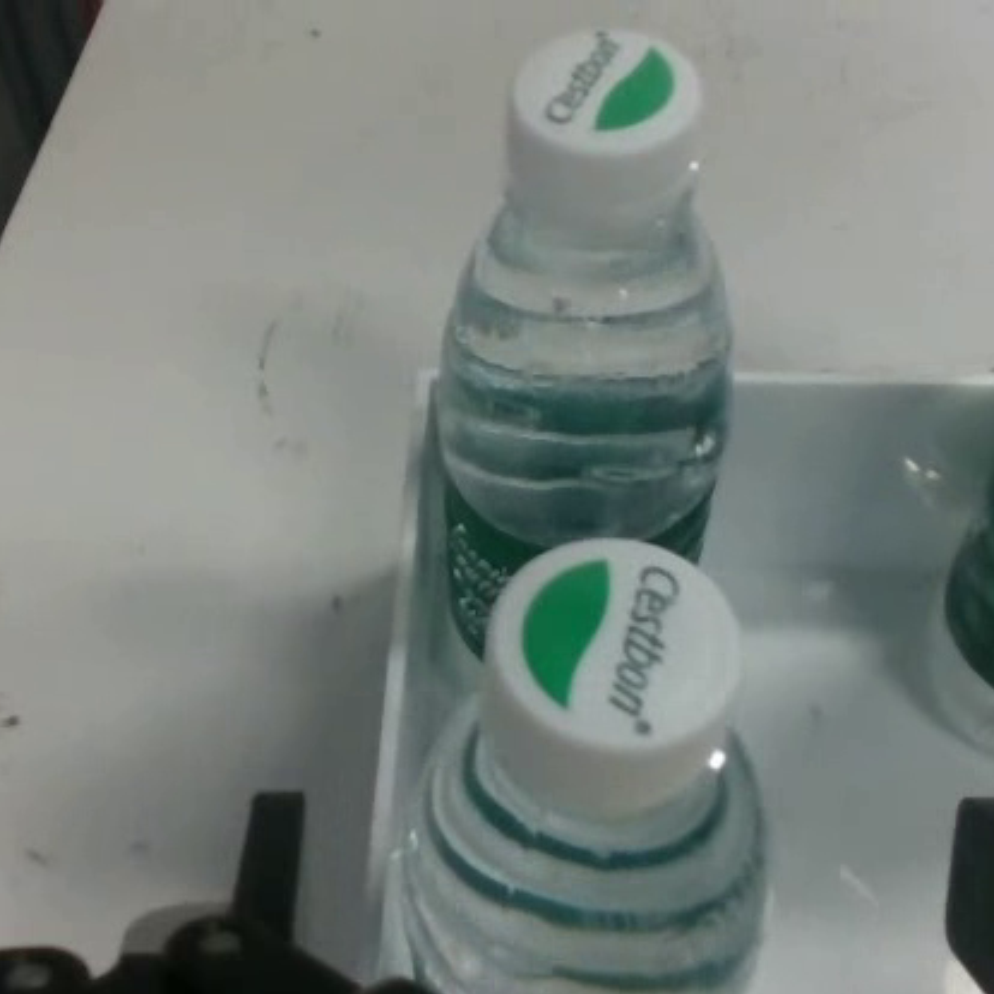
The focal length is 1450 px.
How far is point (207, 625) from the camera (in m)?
0.416
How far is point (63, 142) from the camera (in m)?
0.543
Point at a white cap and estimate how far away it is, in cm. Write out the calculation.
Location: (611, 683)
Opposite edges: (611, 541), (611, 817)
Size in pixels = 817 − 541 = 276 px
Physical size ≈ 3.6 cm
Distance from the camera = focal length × physical size ÷ size in pixels = 1450 × 3.6 ÷ 276 = 18.9 cm
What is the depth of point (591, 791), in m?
0.181
